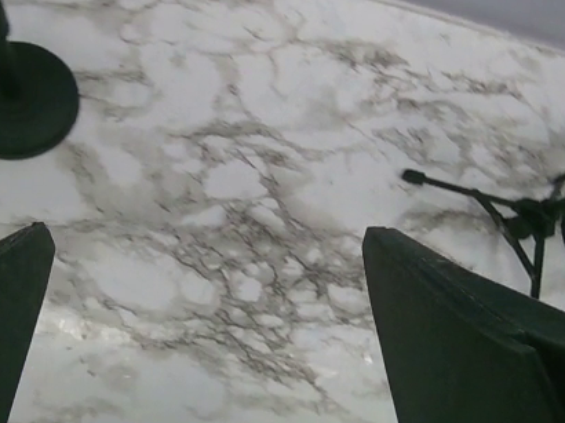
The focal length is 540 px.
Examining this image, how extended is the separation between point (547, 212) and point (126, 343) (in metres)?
0.38

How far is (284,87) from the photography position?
536mm

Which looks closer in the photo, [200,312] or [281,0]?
[200,312]

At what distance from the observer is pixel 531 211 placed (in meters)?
0.50

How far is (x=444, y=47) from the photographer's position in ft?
2.01

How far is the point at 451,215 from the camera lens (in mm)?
552

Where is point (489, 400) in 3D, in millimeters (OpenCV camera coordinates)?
(30, 28, 84)

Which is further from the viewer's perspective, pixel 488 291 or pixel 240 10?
pixel 240 10

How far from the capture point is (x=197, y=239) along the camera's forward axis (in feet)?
1.53

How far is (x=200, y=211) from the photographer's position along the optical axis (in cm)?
47.5

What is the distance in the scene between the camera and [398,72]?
583mm

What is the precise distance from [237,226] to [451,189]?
0.21 meters

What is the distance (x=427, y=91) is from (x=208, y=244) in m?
0.30

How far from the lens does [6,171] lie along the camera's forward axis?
432 mm

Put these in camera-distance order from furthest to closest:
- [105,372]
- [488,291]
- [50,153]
[50,153] → [105,372] → [488,291]

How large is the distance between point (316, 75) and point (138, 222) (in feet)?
0.78

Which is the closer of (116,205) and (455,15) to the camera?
(116,205)

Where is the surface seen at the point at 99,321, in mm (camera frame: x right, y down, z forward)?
(-146, 88, 425)

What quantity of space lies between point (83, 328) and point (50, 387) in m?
0.05

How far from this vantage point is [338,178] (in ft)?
1.72

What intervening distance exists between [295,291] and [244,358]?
0.239 feet

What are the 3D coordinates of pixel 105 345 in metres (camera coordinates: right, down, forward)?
(-0.140, 0.105, 0.421)

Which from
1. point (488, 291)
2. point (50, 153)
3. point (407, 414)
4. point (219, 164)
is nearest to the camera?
point (488, 291)
